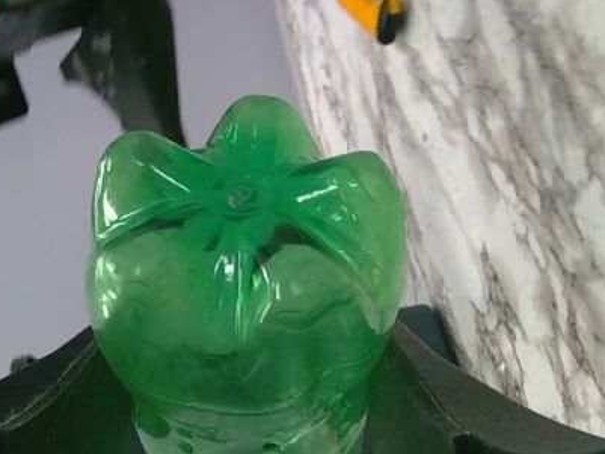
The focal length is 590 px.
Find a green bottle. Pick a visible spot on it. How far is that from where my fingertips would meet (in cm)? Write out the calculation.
Where the fingertips would meet: at (252, 320), depth ≈ 14.9 cm
Green bottle: at (249, 257), depth ≈ 9.8 cm
Ahead = object depth - fingertip depth = 9.8 - 14.9 = -5.1 cm
Right of the fingertips ≈ 0.2 cm
Down from the fingertips ≈ -1.7 cm
Total distance = √(ahead² + right² + down²) = √((-5.1)² + 0.2² + (-1.7)²) = 5.4 cm
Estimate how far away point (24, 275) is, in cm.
72.6
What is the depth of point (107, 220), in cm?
10.5
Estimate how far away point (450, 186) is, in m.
0.448
